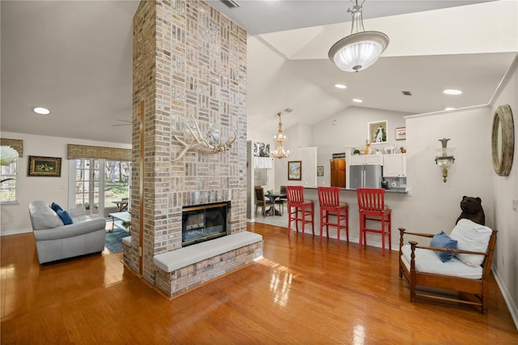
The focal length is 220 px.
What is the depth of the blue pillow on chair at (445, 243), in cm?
236.9
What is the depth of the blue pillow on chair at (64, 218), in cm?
374.8
